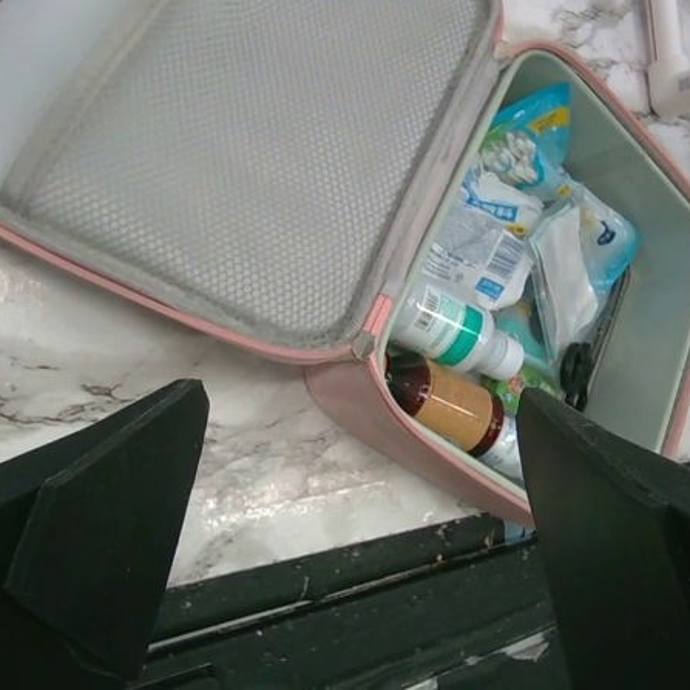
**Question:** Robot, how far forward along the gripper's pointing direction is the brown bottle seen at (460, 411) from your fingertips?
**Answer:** About 10.1 cm.

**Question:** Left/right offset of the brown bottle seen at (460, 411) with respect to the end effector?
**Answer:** About 5.1 cm right.

